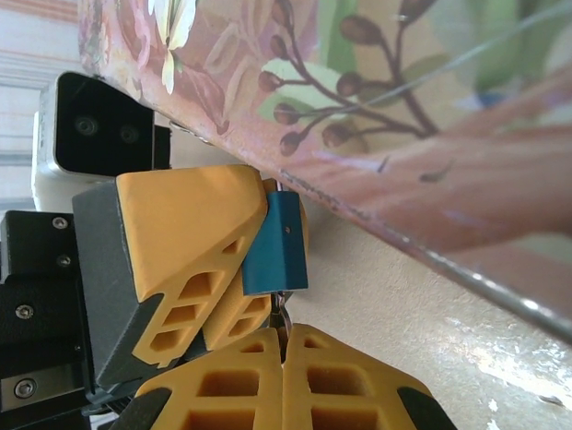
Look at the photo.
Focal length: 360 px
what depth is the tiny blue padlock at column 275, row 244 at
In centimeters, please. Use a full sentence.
Along the camera's viewing axis, the tiny blue padlock at column 275, row 244 is 9.2 cm out.
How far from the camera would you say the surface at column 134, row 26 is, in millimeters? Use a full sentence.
The estimated depth of the surface at column 134, row 26 from the camera is 92 mm.
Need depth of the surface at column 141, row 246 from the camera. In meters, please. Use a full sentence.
Measured from the camera, the surface at column 141, row 246 is 0.088 m away.
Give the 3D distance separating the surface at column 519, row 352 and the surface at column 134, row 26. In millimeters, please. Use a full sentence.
The distance from the surface at column 519, row 352 to the surface at column 134, row 26 is 138 mm.
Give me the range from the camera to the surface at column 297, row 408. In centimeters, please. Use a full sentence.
The camera is separated from the surface at column 297, row 408 by 5.9 cm.
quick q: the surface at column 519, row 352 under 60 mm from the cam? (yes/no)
no
